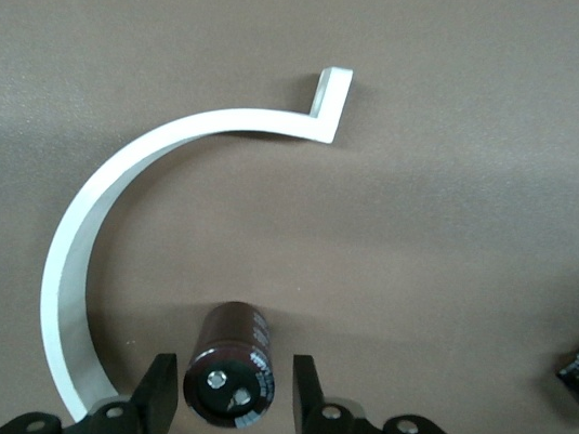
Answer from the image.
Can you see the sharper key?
no
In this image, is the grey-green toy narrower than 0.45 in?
I'd need a view that shows the grey-green toy, and this one doesn't.
